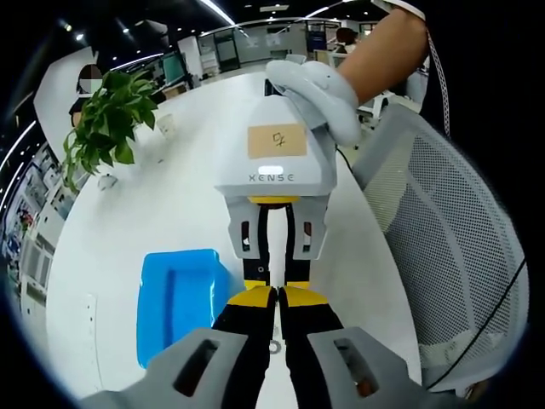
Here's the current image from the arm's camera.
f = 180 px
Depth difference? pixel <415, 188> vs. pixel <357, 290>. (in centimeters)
3.3

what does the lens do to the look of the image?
fisheye distortion with dark corners

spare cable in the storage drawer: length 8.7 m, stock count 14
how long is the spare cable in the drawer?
the spare cable is 8.7 m long.

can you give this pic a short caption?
gripper over a white table

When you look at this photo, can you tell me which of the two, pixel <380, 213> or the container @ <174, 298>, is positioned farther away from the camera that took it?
pixel <380, 213>

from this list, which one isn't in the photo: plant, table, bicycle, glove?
bicycle

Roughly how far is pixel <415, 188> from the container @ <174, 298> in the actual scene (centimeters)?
41.0

